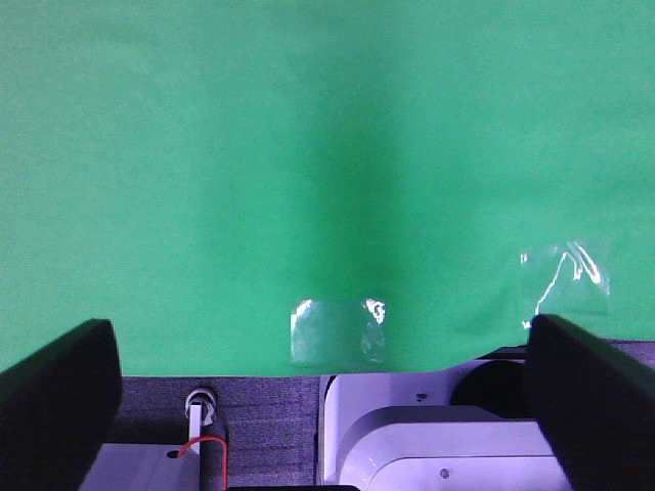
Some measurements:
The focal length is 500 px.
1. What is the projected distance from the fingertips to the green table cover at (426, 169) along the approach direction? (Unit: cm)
Roughly 20.4 cm ahead of the tips.
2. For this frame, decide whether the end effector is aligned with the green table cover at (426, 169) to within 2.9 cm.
no
